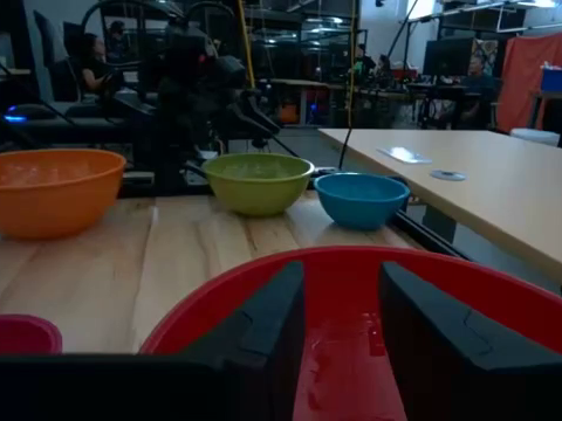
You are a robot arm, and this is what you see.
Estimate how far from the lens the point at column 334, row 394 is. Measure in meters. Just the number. 0.263
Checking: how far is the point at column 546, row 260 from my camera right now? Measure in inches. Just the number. 18.2
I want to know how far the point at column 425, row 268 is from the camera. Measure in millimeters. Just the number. 284
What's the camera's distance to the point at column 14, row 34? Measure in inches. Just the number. 125.3
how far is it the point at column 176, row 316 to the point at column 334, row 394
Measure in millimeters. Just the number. 124
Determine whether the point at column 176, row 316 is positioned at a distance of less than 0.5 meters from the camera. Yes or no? Yes
